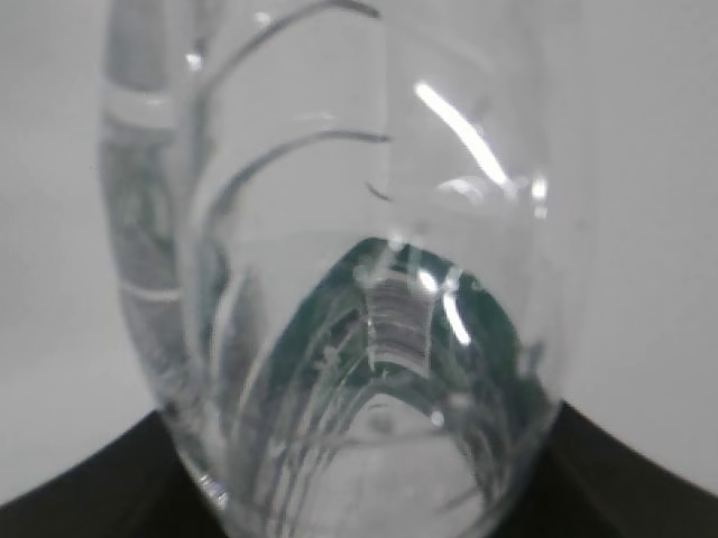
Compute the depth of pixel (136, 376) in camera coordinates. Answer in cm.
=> 33.3 centimetres.
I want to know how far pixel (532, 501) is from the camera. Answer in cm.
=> 8.1 centimetres.
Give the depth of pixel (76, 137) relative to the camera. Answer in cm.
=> 25.6 centimetres.
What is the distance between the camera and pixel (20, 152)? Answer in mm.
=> 230 millimetres.
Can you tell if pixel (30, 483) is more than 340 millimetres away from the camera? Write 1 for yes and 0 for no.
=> 0
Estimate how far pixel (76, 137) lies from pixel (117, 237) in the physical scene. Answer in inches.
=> 2.2 inches.
